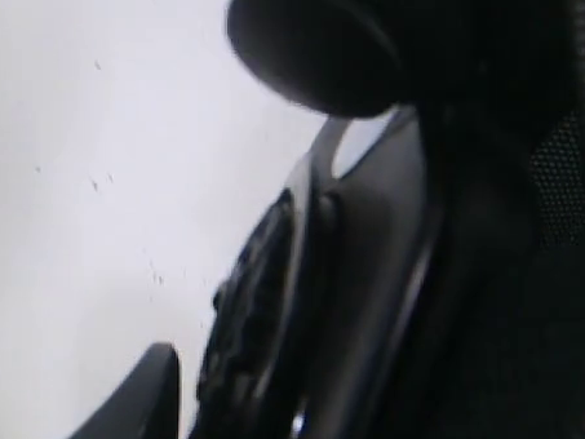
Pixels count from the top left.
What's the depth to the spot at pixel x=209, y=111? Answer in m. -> 0.666m.
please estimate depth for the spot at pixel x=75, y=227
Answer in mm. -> 781mm.
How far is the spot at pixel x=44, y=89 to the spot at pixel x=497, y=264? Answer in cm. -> 77.2cm.
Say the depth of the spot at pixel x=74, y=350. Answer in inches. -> 32.8in.
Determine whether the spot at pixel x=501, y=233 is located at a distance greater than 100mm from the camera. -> No.
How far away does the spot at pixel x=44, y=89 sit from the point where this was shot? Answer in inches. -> 29.5in.
